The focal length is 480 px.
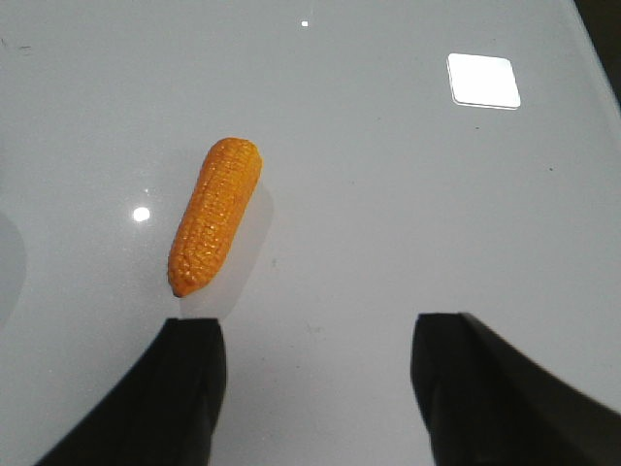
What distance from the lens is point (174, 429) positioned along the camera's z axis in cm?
7.7

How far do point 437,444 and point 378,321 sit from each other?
0.268 meters

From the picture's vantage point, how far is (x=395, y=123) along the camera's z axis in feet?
1.528

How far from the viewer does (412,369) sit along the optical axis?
4.40 inches

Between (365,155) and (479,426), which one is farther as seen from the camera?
(365,155)

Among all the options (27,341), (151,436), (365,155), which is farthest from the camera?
(365,155)

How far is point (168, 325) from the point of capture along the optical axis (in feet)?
0.349

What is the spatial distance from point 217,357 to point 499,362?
5.7 centimetres

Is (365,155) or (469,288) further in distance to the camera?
(365,155)

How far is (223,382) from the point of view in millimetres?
109

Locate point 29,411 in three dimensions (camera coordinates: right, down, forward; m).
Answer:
(-0.176, 0.120, 0.306)

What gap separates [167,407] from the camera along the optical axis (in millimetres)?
82

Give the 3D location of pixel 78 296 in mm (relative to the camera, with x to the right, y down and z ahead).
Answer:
(-165, 54, 346)

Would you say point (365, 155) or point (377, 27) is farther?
point (377, 27)

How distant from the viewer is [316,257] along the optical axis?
1.255 ft

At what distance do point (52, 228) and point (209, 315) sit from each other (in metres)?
0.140

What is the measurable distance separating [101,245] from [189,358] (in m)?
0.305

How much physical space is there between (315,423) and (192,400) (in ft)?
0.850

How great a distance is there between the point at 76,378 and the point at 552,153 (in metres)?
0.450

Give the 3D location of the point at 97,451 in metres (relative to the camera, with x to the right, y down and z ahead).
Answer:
(-0.032, 0.035, 0.072)

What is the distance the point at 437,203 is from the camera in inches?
16.62

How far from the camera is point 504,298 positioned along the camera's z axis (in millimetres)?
382

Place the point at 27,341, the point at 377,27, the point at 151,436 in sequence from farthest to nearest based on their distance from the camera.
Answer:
the point at 377,27, the point at 27,341, the point at 151,436
